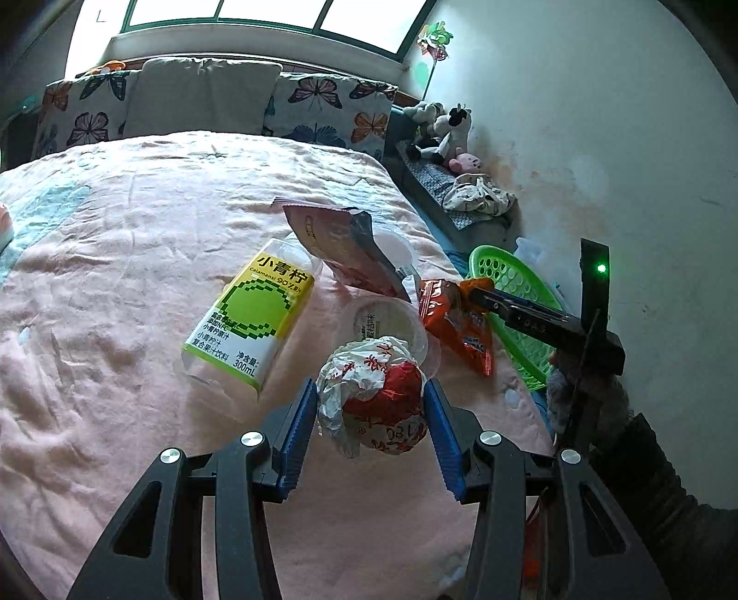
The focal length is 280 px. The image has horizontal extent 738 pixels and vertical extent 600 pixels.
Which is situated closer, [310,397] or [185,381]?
[310,397]

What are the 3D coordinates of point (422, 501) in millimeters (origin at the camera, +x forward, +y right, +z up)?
(173, 40, -137)

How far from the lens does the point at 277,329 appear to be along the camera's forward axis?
6.69 inches

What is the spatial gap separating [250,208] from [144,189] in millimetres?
157

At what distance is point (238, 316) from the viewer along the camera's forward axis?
6.38 inches

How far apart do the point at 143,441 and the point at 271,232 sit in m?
0.238

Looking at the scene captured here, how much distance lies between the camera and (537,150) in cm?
89.1

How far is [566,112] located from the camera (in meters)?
0.711

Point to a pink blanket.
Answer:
(115,258)

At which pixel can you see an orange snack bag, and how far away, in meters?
(456, 323), 0.269 meters

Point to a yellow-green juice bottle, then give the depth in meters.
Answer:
(251, 314), 0.167 meters

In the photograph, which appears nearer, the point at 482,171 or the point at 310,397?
the point at 310,397

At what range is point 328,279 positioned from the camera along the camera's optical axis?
0.906ft

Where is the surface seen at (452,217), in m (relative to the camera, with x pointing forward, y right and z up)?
(1.050, 0.338, 0.385)

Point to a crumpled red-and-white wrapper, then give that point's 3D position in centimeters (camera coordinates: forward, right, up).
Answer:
(373, 387), at (10.9, 0.2, -2.9)

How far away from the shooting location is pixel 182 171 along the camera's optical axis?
0.299 m

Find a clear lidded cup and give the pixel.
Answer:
(385, 323)

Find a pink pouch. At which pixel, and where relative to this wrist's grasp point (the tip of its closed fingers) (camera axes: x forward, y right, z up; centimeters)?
(341, 249), offset (4.2, -1.6, 7.5)

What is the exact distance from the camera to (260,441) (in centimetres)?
7.3

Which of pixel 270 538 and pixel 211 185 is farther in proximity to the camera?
pixel 211 185

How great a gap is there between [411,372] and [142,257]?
0.842ft

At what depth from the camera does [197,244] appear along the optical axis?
0.236 m

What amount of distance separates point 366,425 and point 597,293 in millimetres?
218
